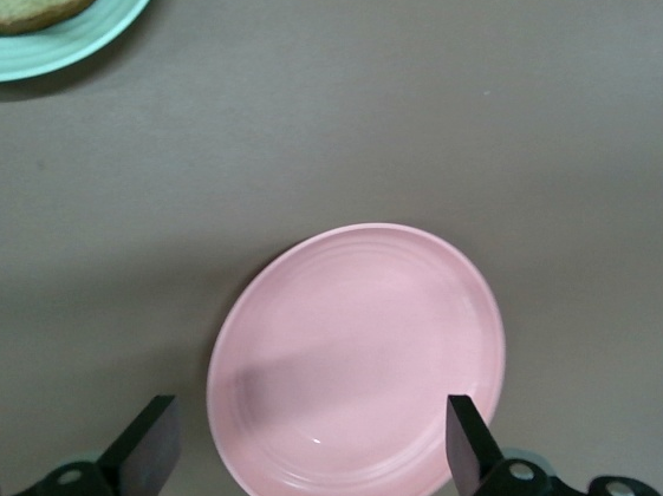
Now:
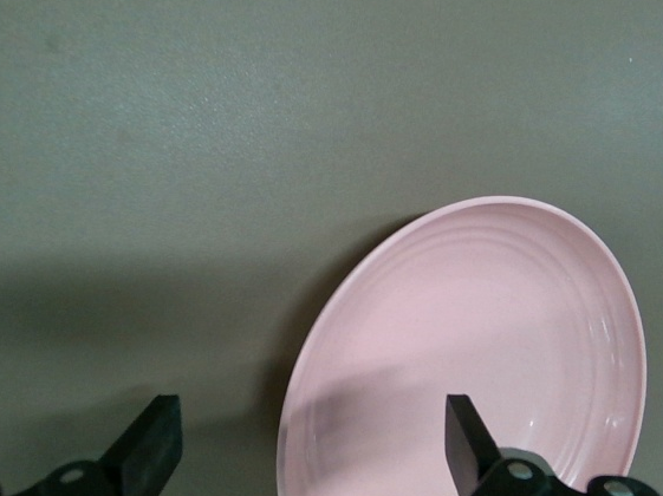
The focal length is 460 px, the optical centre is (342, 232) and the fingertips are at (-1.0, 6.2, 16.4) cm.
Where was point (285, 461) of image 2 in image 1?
[216, 416]
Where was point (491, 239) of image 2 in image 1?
[368, 250]
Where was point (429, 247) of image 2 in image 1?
[317, 261]
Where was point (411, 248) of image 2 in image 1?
[303, 263]
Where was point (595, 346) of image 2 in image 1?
[465, 322]
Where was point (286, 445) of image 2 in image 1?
[215, 405]
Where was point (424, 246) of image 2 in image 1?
[313, 260]
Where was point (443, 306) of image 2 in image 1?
[336, 301]
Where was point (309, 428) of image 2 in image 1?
[237, 392]
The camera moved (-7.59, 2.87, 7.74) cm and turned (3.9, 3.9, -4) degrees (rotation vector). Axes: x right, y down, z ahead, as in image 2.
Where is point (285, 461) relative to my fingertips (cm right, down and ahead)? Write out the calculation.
Match in image 1: (216, 416)
Lens distortion: small
Corrected for the turn = (216, 416) rotated by (-3.9, -3.9, 4) degrees = (163, 447)
Shift in x = 163 − 285 = -122 px
Pixels from centre = 163 − 342 = -179 px
Depth = (focal length × move right − pixels from centre × move ahead) ÷ shift = (460 × (-7.59) − (-179) × 7.74) ÷ (-122) = (-3491.4 − (-1385.46)) ÷ (-122) = -2105.94 ÷ (-122) = 17.3 cm
Right of the camera = (x − centre x) × depth ÷ focal length = (285 − 342) × 17.3 ÷ 460 = -2.1 cm
Down from the camera = (y − centre y) × depth ÷ focal length = (461 − 232) × 17.3 ÷ 460 = 8.6 cm
From the fingertips = (right, down, depth) − fingertips = (-2.1, 8.6, 17.3) − (-1.0, 6.2, 16.4) = (-1.1, 2.4, 0.9) cm
Between the fingers? no
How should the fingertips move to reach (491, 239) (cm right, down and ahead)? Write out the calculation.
Match in image 1: (368, 250)
Lens distortion: small
Corrected for the turn = (368, 250) rotated by (-3.9, -3.9, 4) degrees = (334, 282)
Shift in x = 334 − 491 = -157 px
Pixels from centre = 334 − 342 = -8 px
Depth = (focal length × move right − pixels from centre × move ahead) ÷ shift = (460 × (-7.59) − (-8) × 7.74) ÷ (-157) = (-3491.4 − (-61.92)) ÷ (-157) = -3429.48 ÷ (-157) = 21.8 cm
Right of the camera = (x − centre x) × depth ÷ focal length = (491 − 342) × 21.8 ÷ 460 = 7.1 cm
Down from the camera = (y − centre y) × depth ÷ focal length = (239 − 232) × 21.8 ÷ 460 = 0.3 cm
From the fingertips = (right, down, depth) − fingertips = (7.1, 0.3, 21.8) − (-1.0, 6.2, 16.4) = (8.1, -5.9, 5.4) cm
Between the fingers? no
